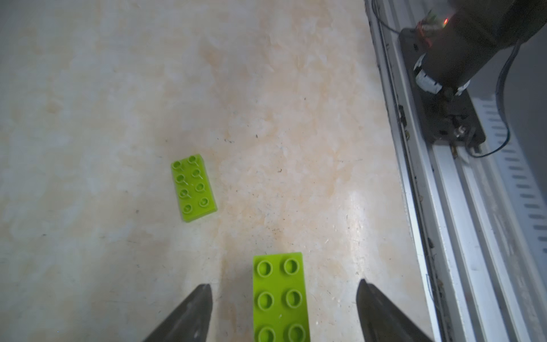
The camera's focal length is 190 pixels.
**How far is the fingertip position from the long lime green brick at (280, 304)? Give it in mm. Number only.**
16

